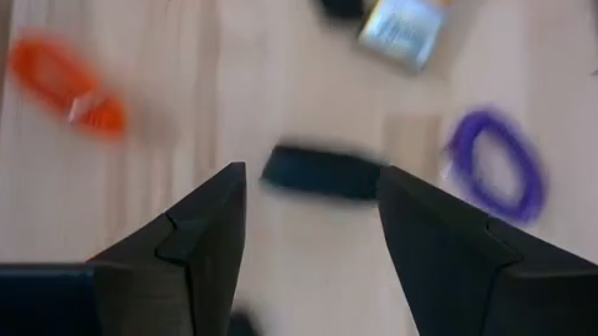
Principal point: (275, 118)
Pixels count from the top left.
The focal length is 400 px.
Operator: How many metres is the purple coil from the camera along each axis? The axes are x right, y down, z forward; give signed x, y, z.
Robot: (0.106, 0.002, 0.200)
